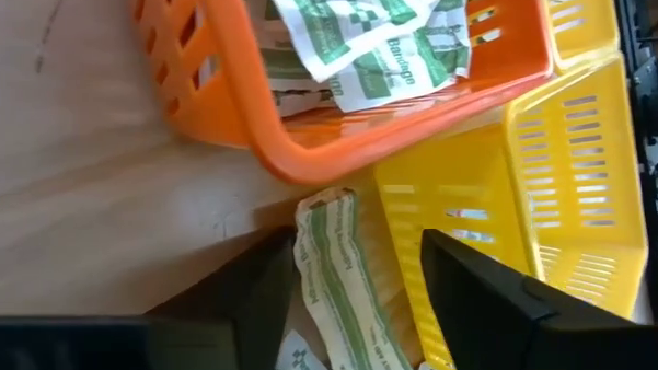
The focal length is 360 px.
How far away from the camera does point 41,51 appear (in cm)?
6.9

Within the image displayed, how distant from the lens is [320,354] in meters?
0.112

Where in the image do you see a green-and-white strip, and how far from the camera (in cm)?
[337, 279], 11.7 cm

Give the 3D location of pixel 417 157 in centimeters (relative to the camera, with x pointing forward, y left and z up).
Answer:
(10.7, -2.6, 0.8)

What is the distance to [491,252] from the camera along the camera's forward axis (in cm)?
9.8

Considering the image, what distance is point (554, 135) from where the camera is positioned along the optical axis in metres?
0.190

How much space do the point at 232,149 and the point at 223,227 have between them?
0.82 inches

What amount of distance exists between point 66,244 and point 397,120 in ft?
0.230

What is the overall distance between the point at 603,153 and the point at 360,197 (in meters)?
0.143

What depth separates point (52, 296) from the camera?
69mm

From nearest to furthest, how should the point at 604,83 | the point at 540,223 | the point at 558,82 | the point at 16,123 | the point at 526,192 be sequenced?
the point at 16,123, the point at 526,192, the point at 558,82, the point at 604,83, the point at 540,223

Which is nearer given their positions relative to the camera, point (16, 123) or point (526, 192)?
point (16, 123)

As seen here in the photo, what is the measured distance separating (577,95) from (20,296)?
8.92 inches

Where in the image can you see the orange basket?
[332,115]

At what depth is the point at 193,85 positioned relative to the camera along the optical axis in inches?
2.47

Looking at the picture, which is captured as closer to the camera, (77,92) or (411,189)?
(77,92)

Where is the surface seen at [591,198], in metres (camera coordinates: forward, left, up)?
(0.190, -0.141, -0.007)

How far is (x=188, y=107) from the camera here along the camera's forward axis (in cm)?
6.9

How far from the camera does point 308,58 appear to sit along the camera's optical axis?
0.067m
